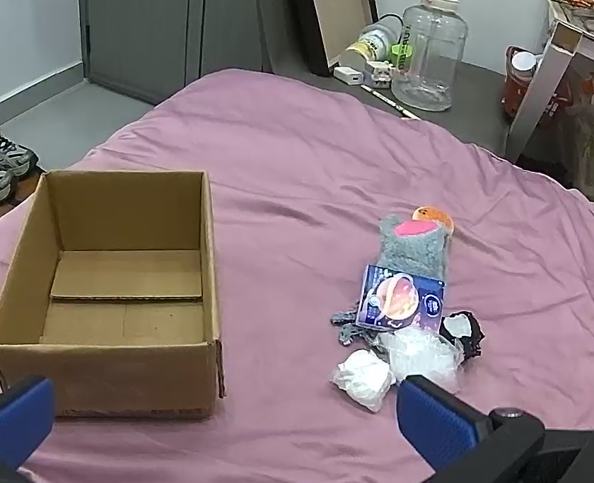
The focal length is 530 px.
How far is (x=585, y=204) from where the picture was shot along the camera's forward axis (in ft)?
2.24

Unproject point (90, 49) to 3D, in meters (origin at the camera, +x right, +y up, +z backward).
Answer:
(-0.721, 0.697, -1.690)

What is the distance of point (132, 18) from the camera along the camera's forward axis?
153.8 centimetres

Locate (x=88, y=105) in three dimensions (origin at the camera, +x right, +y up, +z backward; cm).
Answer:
(-69.0, 46.2, -162.7)

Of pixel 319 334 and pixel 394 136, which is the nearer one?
pixel 319 334

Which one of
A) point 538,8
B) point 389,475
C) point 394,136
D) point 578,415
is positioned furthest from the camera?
point 538,8

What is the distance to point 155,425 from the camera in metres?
0.37

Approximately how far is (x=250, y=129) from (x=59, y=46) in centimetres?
125.5

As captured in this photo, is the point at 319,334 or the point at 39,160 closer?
the point at 319,334

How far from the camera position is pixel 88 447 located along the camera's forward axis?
0.34m

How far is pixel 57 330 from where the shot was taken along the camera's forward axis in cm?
42.2

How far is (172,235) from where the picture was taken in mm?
502

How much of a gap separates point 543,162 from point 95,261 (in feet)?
3.53

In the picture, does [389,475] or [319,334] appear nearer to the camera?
[389,475]

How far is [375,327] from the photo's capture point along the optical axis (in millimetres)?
436

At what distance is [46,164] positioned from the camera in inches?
53.62

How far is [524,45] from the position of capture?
3.576 ft

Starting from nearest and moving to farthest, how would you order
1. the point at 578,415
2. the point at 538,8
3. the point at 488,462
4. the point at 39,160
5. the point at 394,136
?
the point at 488,462, the point at 578,415, the point at 394,136, the point at 538,8, the point at 39,160

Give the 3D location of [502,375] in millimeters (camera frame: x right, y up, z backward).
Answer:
(190, -119, -446)

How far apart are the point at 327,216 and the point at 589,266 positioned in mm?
345

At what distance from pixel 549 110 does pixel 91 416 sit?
0.91 m

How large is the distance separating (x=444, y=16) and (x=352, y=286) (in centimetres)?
57.3

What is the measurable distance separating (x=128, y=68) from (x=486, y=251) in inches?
57.71
